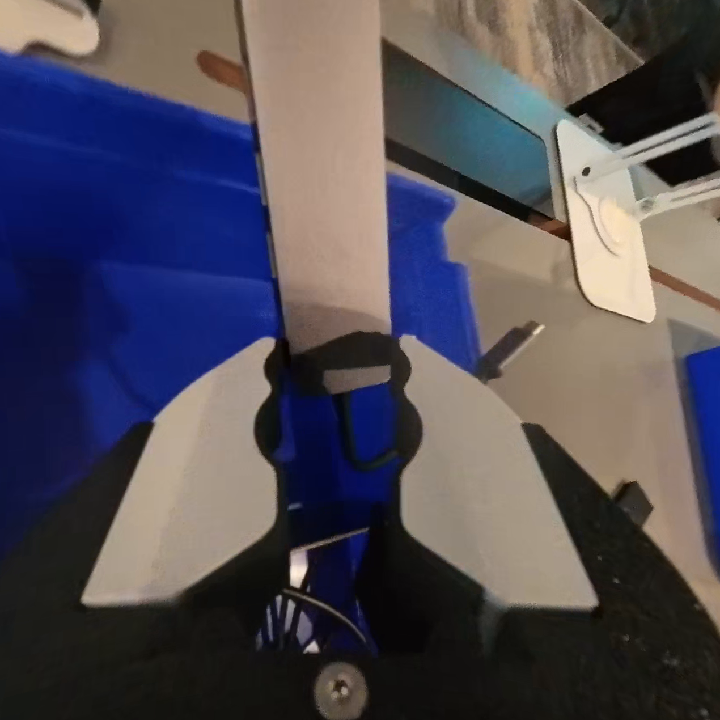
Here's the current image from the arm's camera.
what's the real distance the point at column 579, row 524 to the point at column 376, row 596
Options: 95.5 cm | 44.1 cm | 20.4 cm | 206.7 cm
20.4 cm
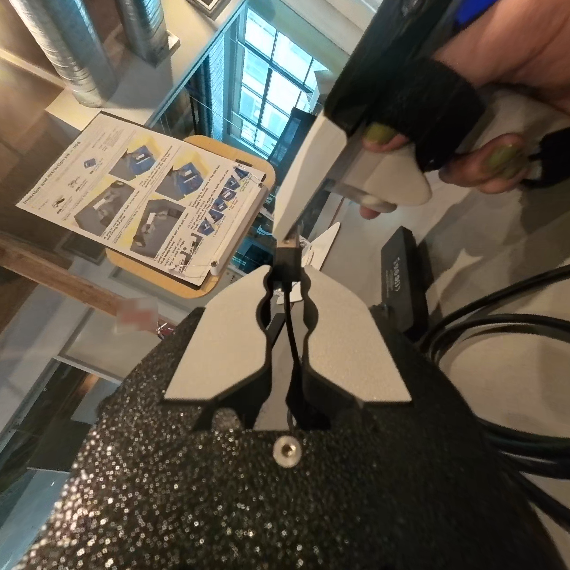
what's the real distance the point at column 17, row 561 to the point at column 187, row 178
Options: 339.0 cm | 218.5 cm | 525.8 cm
525.8 cm
